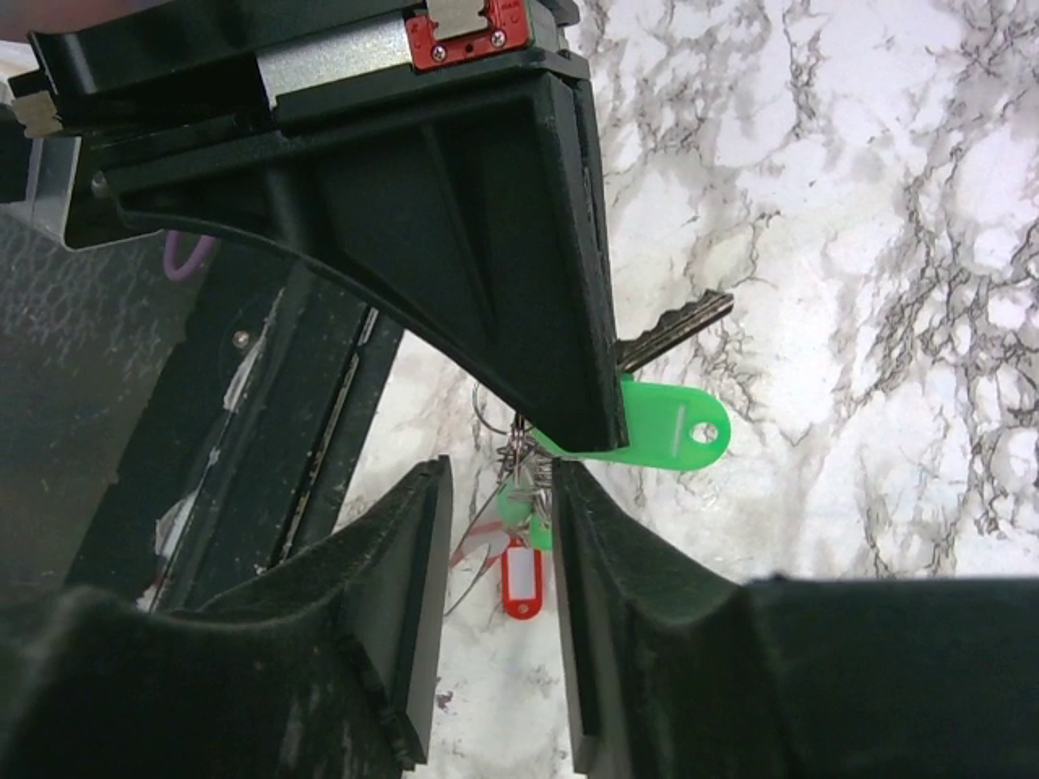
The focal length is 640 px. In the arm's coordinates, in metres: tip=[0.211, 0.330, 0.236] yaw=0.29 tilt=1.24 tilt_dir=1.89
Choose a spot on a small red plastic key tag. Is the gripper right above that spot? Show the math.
Small red plastic key tag: at (520, 578)
Going straight down, the gripper lands at: (552, 573)
Gap right in the image: about -0.017 m
Gap up in the image: about -0.002 m
Image right, in the arm's axes = (cos(yaw), sin(yaw)) = (cos(0.29), sin(0.29)) = (0.958, 0.286)
Image up, in the arm's axes = (-sin(yaw), cos(yaw)) = (-0.286, 0.958)
Move = gap right * image right + gap up * image up = -0.017 * (0.958, 0.286) + (-0.002) * (-0.286, 0.958) = (-0.016, -0.007) m
Goal = tip + move = (0.211, 0.330) + (-0.016, -0.007) = (0.195, 0.323) m
Distance to move = sqrt((-0.016)^2 + (-0.007)^2) = 0.017 m
Lined up (within 0.02 m)? 0.017 < 0.02, so yes
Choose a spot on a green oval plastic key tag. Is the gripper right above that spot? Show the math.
Green oval plastic key tag: at (658, 430)
Going straight down, the gripper lands at: (552, 573)
Gap right in the image: about 0.038 m
Gap up in the image: about 0.011 m
Image right, in the arm's axes = (cos(yaw), sin(yaw)) = (cos(0.29), sin(0.29)) = (0.958, 0.286)
Image up, in the arm's axes = (-sin(yaw), cos(yaw)) = (-0.286, 0.958)
Move = gap right * image right + gap up * image up = 0.038 * (0.958, 0.286) + 0.011 * (-0.286, 0.958) = (0.033, 0.021) m
Goal = tip + move = (0.211, 0.330) + (0.033, 0.021) = (0.244, 0.351) m
Distance to move = sqrt(0.033^2 + 0.021^2) = 0.039 m
Lined up (within 0.02 m)? 0.039 >= 0.02, so no
